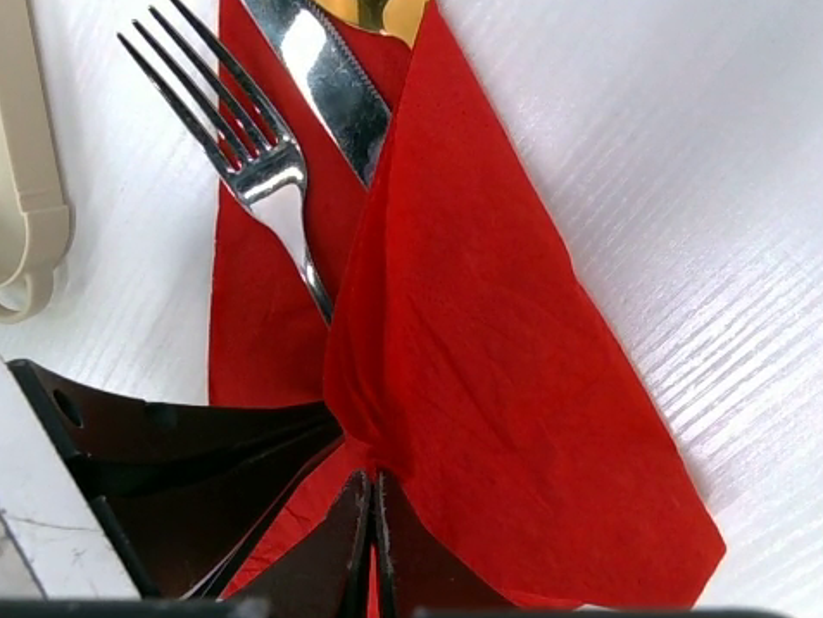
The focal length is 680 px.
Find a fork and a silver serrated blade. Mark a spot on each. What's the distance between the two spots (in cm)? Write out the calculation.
Fork: pixel (259, 163), depth ~ 19.9 cm
Silver serrated blade: pixel (339, 94), depth ~ 18.5 cm
Difference across the image ~ 2.8 cm
Depth difference = 19.9 - 18.5 = 1.4 cm
Total distance = sqrt(difference across the image**2 + depth difference**2) = sqrt(2.8**2 + 1.4**2) = 3.1 cm
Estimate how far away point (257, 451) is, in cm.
17.7
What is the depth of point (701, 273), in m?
0.178
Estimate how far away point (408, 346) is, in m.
0.202
